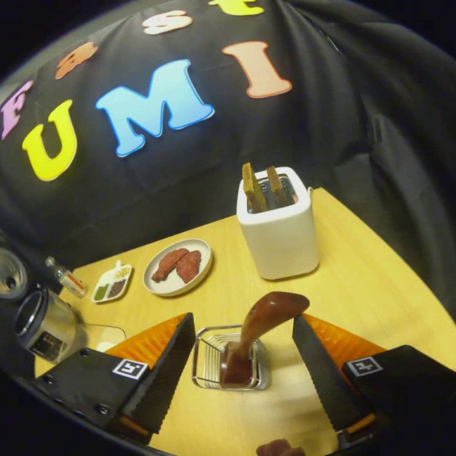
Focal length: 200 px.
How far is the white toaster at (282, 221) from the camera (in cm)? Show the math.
Real size: about 10.5 cm
Edge pixels: (242, 230), (313, 215)
Apparent size = sqrt((313 - 242)^2 + (230 - 215)^2) = 73 px
Depth = focal length * real size / apparent size = 200 * 10.5 / 73 = 28.8 cm
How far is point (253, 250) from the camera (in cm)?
30.2
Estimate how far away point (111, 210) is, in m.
0.636
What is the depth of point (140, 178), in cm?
60.1
